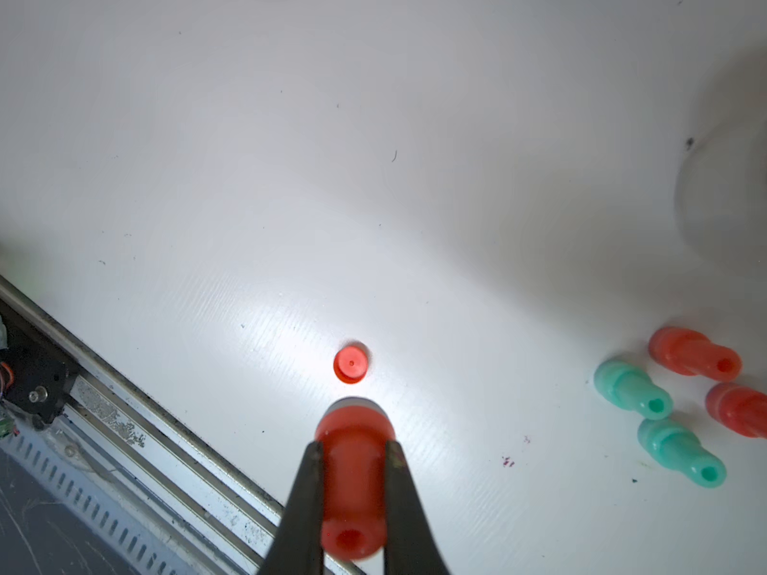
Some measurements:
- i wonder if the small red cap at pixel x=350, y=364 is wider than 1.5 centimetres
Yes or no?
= yes
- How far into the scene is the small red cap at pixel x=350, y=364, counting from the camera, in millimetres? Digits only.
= 242
